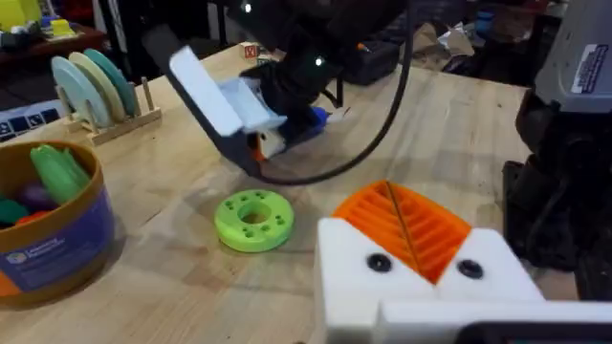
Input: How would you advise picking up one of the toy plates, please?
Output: Grip one plate gently by its rim and lift it straight up so the others stay in place.
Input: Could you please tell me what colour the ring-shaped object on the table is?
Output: Bright green
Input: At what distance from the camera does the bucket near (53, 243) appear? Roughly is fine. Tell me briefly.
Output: The depth of the bucket near (53, 243) is 28 cm.
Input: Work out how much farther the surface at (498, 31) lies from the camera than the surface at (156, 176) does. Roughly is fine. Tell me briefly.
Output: Depth-wise, the surface at (498, 31) exceeds the surface at (156, 176) by 130 cm.
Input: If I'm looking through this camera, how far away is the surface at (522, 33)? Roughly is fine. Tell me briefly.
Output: From where the picture was taken, the surface at (522, 33) is about 174 cm away.
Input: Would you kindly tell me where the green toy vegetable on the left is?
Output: In the brown tub
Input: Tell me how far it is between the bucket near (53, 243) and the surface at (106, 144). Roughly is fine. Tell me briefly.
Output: The surface at (106, 144) lies at a distance from the bucket near (53, 243) of about 29 cm.
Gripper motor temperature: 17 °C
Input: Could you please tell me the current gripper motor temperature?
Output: The gripper motor temperature is 17 °C.
